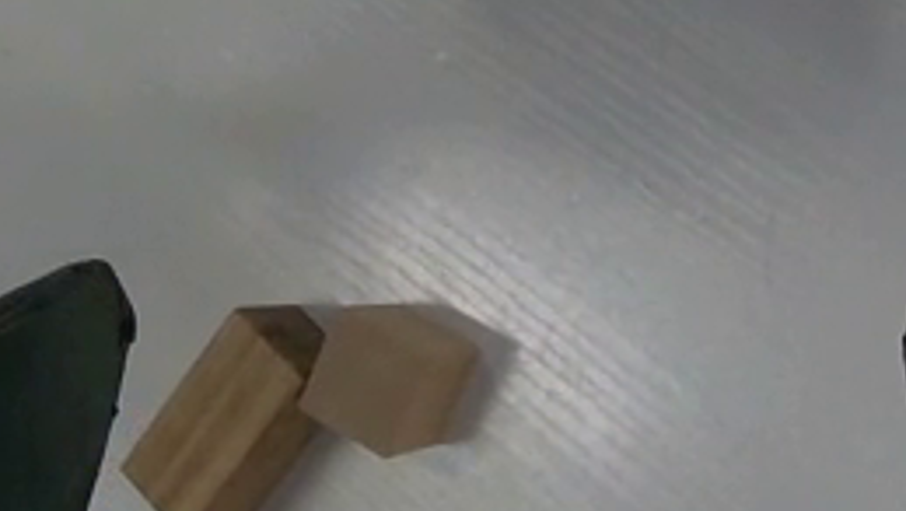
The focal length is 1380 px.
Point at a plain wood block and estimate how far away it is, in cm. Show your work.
Location: (232, 432)
Edge pixels: (184, 383), (291, 461)
Size in pixels = √((291 − 184)² + (461 − 383)²) = 132 px
Actual size ≈ 3.6 cm
Depth = focal length × actual size ÷ size in pixels = 1380 × 3.6 ÷ 132 = 37.6 cm
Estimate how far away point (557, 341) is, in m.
0.37
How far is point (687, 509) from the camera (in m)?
0.35
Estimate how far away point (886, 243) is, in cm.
33.6
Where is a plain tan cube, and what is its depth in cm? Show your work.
Location: (386, 383)
Edge pixels: (323, 349), (457, 408)
Size in pixels = √((457 − 323)² + (408 − 349)²) = 146 px
Actual size ≈ 3.9 cm
Depth = focal length × actual size ÷ size in pixels = 1380 × 3.9 ÷ 146 = 36.9 cm
